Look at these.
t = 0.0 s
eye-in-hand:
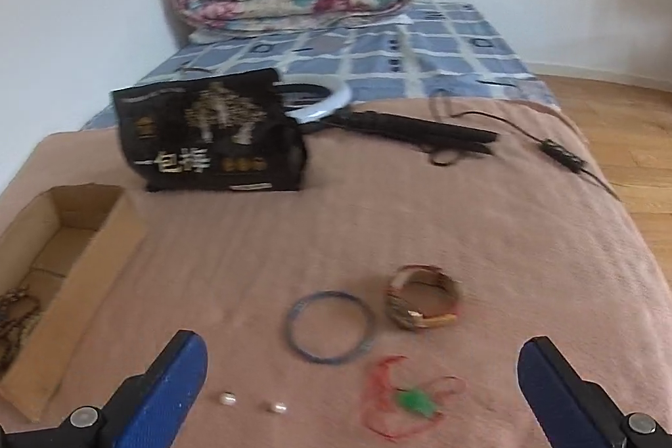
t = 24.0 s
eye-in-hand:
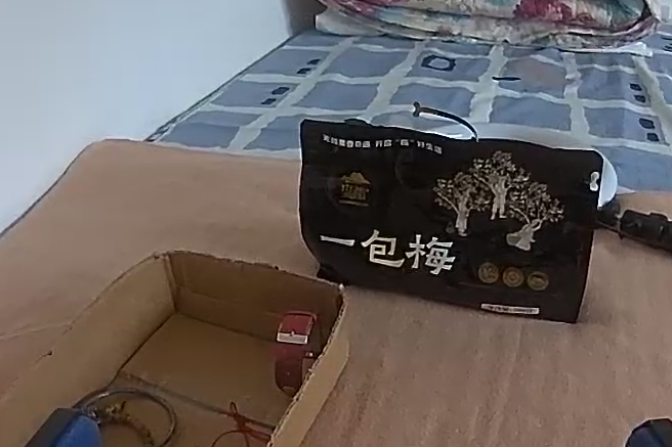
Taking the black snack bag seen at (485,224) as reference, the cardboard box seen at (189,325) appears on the left side in the photo.
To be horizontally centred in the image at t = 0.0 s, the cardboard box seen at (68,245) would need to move right.
